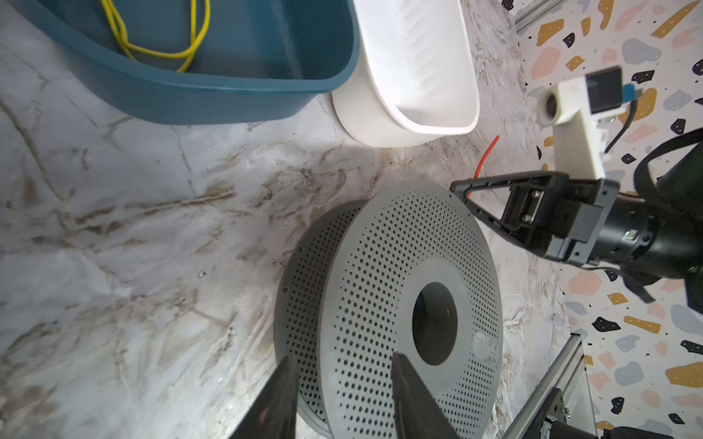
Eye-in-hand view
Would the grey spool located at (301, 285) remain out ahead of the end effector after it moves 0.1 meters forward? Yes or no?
no

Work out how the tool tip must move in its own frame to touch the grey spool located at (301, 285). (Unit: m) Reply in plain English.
In the end effector's own frame, reaching the grey spool located at (301, 285) takes a move of 0.032 meters to the left, 0.028 meters down and 0.086 meters forward.

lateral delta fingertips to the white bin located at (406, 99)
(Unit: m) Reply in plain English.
The horizontal offset in the image from the tool tip to the white bin located at (406, 99) is 0.076 meters to the right.

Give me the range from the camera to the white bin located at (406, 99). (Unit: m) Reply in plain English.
The estimated depth of the white bin located at (406, 99) from the camera is 0.295 meters.

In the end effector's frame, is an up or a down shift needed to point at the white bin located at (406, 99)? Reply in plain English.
In the tool frame, pointing straight at the white bin located at (406, 99) requires the gripper to move up.

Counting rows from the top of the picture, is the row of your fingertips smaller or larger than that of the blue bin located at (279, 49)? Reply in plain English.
The row number is larger for the fingertips.

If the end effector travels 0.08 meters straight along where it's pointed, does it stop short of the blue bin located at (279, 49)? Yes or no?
yes

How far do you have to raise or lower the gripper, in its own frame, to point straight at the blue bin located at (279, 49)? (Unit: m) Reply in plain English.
In the end effector's frame, the vertical correction needed to align with the blue bin located at (279, 49) is 0.121 meters up.

